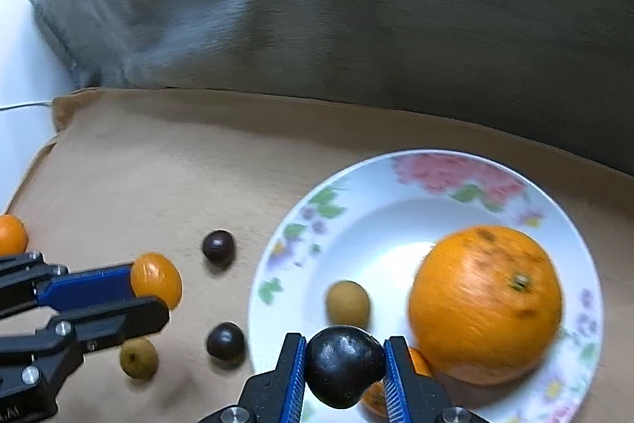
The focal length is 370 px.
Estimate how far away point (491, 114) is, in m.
0.203
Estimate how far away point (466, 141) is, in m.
0.218
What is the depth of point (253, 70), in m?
0.237
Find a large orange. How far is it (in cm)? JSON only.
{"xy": [485, 303], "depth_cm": 13.4}
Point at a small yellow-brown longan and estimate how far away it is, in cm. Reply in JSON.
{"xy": [348, 301], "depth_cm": 18.7}
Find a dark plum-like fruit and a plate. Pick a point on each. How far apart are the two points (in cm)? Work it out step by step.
Dark plum-like fruit: pixel (345, 366), depth ≈ 11.0 cm
Plate: pixel (458, 186), depth ≈ 19.9 cm
Gap in the image plane ≈ 9.8 cm
Depth gap = 19.9 − 11.0 = 8.9 cm
Straight-line distance = √(gap in the image plane² + depth gap²) = √(9.8² + 8.9²) = 13.2 cm
